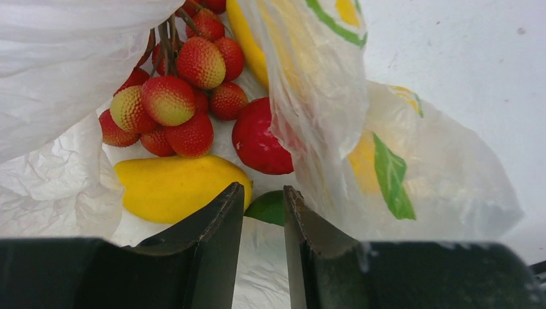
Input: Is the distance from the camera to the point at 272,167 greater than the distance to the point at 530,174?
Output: no
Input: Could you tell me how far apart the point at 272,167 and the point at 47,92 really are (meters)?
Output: 0.169
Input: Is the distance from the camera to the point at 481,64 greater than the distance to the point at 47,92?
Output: yes
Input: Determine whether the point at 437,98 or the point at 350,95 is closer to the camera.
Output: point at 350,95
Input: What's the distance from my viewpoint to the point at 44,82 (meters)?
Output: 0.106
